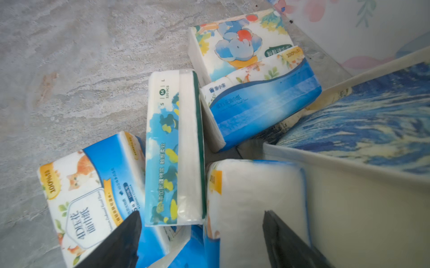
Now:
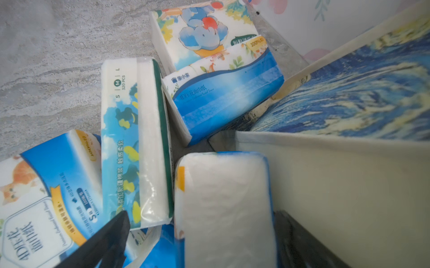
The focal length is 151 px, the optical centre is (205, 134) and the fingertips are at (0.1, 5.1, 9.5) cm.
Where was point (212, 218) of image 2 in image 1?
[246, 222]
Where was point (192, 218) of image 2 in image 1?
[228, 220]
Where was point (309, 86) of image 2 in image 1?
[348, 102]
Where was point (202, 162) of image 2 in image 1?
[238, 168]
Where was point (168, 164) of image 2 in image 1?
[203, 167]
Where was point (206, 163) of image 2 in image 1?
[242, 170]
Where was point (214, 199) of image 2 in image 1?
[249, 205]
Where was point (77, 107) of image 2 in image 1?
[122, 112]
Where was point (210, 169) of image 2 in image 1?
[246, 175]
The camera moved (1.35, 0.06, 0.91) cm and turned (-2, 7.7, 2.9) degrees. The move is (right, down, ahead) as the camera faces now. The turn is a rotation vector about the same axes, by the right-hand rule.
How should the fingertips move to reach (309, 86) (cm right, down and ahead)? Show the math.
Same point in image 1: (348, 102)
Lens distortion: small
With the camera's turn undone = (348, 102) rotated by (2, -7.7, -2.9) degrees = (313, 94)
Disparity in y = 94 - 86 = 8 px, too small to triangulate
Depth ≈ 16.2 cm
Right of the camera ≈ 11.2 cm
Down from the camera ≈ -4.8 cm
Offset = (right, down, depth) - fingertips = (11.2, -4.8, 16.2) - (0.1, 5.1, 9.5) = (11.1, -9.9, 6.7) cm
Between the fingers? no
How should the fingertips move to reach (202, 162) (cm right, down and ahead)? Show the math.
Same point in image 1: (238, 168)
Lens distortion: small
With the camera's turn undone = (238, 168) rotated by (2, -7.7, -2.9) degrees = (219, 161)
Disparity in x = 219 - 202 = 17 px
Pixels from centre = 219 - 205 = 14 px
Depth = (focal length × move right - pixels from centre × move ahead) / disparity = (151 × 1.35 - 14 × 0.91) / 17 = (203.85 - 12.74) / 17 = 191.11 / 17 = 11.2 cm
Right of the camera ≈ -0.2 cm
Down from the camera ≈ 1.9 cm
Offset = (right, down, depth) - fingertips = (-0.2, 1.9, 11.2) - (0.1, 5.1, 9.5) = (-0.3, -3.2, 1.7) cm
Between the fingers? no
